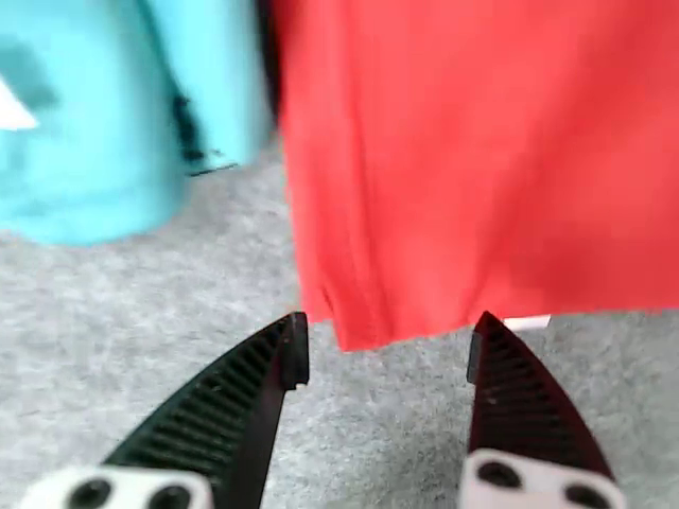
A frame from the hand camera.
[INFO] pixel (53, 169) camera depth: 4.3in
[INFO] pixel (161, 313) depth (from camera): 6.5in
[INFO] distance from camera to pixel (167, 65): 4.4in
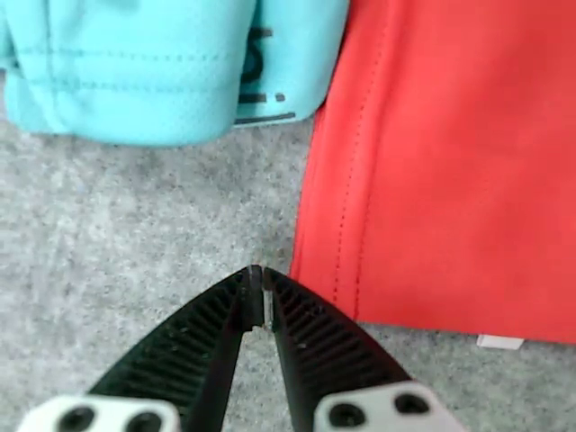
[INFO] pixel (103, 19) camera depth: 3.3in
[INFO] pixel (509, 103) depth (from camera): 4.7in
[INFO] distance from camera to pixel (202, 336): 3.7in
